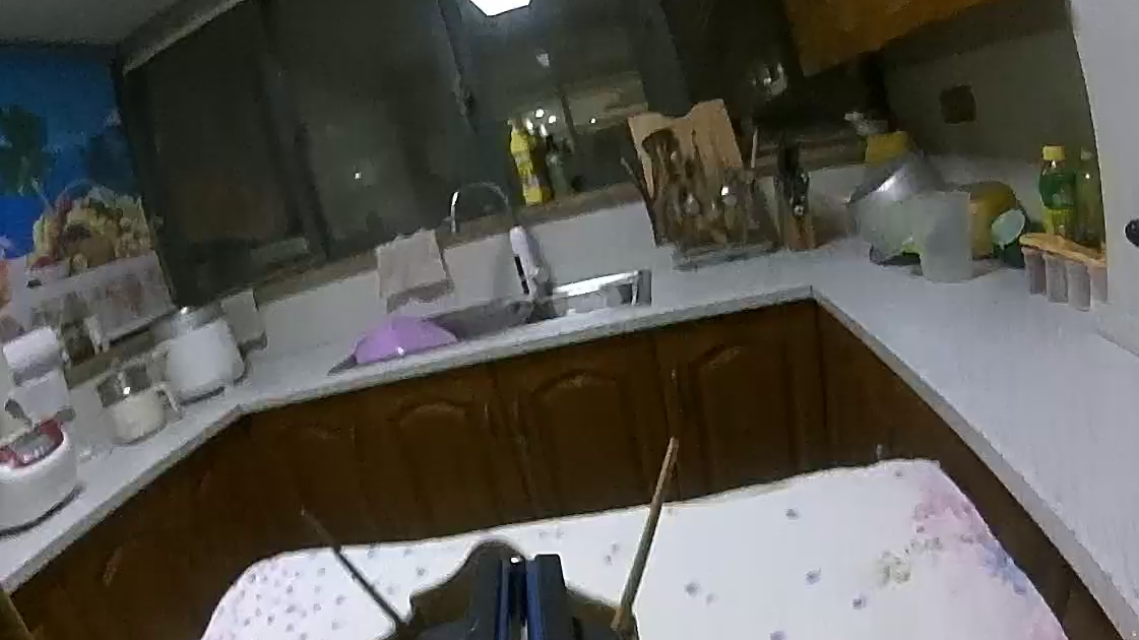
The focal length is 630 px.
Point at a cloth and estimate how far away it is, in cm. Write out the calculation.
Pixel: (407, 264)
Edges: (399, 238), (418, 299)
Apparent span = sqrt((418 - 399)**2 + (299 - 238)**2) = 64 px
Real span ~ 20.1 cm
Distance = focal length * real span / apparent span = 630 * 20.1 / 64 = 197.9 cm
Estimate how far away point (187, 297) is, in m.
2.280
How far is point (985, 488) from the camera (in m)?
0.490
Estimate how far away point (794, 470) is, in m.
1.318
